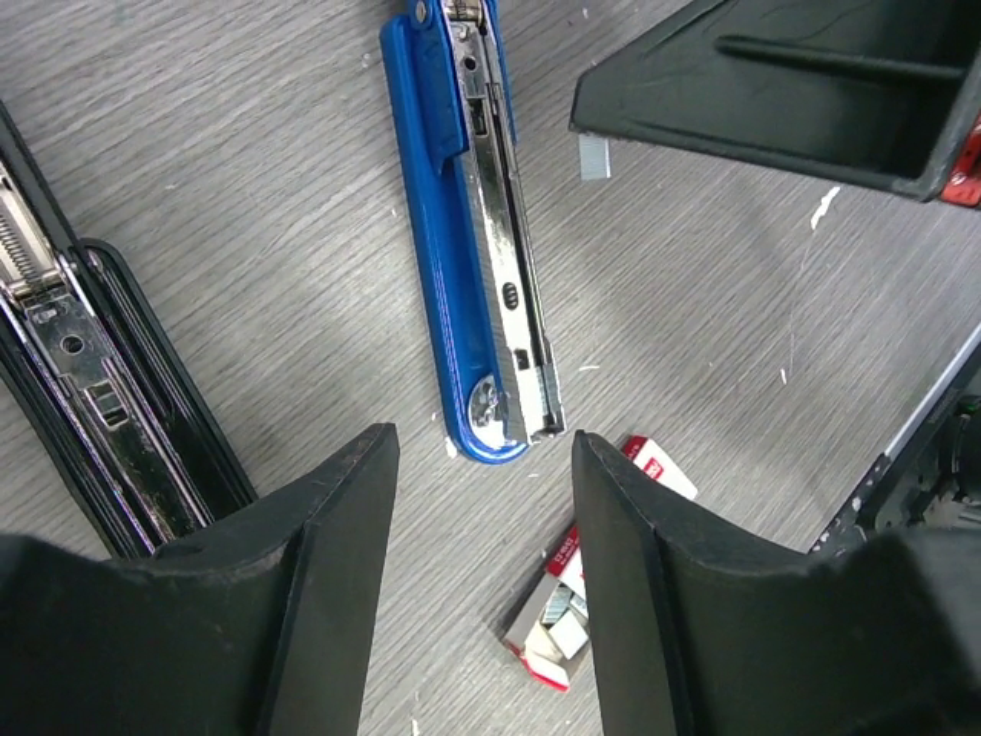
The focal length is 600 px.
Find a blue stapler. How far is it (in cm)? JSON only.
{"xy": [440, 49], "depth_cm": 17.6}
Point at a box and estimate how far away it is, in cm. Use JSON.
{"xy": [546, 635], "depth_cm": 23.3}
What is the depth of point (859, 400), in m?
0.338
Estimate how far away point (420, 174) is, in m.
0.194
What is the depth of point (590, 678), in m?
0.258
